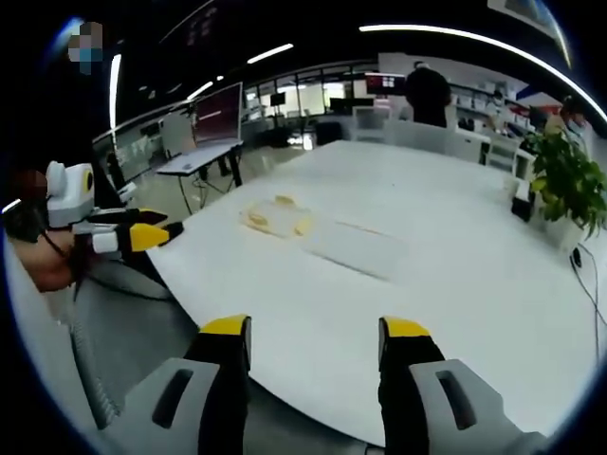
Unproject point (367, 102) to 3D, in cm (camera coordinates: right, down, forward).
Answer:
(150.0, -345.0, 446.0)

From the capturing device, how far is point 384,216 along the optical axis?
1.431 feet

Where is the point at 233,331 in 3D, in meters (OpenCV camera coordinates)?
(-0.038, 0.049, 0.085)

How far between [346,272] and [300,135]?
5.268 m

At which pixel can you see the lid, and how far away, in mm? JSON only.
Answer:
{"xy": [355, 250], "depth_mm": 359}

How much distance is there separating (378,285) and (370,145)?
96.8cm

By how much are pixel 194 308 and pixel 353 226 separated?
348mm

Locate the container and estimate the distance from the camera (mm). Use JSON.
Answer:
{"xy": [275, 220], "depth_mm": 470}

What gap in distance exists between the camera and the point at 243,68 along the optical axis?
4252 mm

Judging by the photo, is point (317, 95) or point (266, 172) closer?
point (266, 172)

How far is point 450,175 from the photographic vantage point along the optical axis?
615mm

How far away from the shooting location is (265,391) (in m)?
0.177

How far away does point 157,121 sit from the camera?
147.87 inches

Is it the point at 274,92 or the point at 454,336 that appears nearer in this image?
the point at 454,336

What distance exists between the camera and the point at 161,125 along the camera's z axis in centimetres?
385.8

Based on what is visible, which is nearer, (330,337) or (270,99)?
(330,337)

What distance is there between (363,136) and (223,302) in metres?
2.474

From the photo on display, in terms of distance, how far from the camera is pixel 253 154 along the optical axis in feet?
14.606

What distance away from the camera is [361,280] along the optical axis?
0.994 feet
